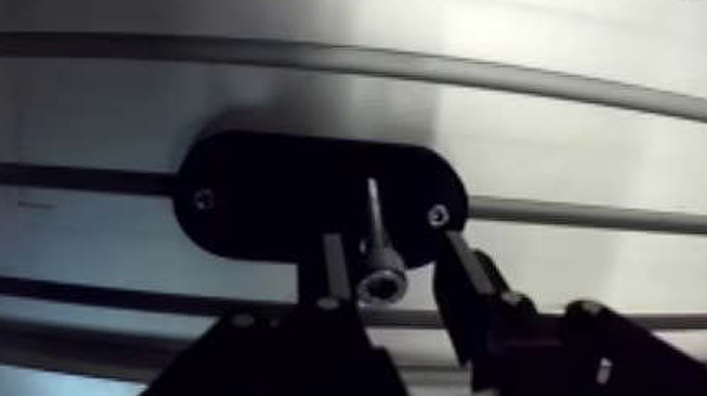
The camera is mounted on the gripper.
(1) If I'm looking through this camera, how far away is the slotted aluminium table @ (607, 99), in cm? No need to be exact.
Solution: 23 cm.
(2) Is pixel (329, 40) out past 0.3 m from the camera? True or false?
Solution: False.
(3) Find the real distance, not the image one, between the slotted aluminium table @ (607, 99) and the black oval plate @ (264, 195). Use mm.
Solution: 136 mm.
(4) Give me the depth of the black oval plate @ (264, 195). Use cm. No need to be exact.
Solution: 22 cm.
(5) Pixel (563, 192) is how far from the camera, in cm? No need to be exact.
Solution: 24 cm.
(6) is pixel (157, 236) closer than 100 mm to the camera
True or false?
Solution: False.
